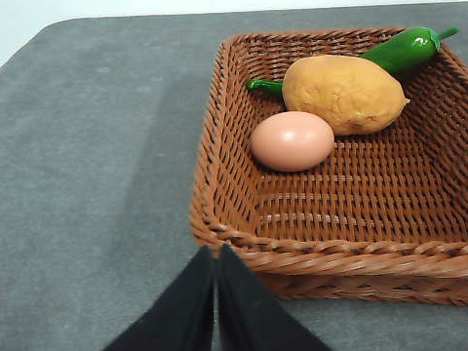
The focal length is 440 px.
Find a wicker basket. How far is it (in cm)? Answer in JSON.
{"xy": [409, 214], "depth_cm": 28.4}
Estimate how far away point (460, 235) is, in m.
0.267
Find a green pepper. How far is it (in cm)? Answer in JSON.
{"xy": [413, 46], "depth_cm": 36.3}
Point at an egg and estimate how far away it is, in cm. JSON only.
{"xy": [293, 140], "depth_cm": 30.0}
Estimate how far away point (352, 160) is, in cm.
33.4
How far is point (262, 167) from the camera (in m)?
0.325
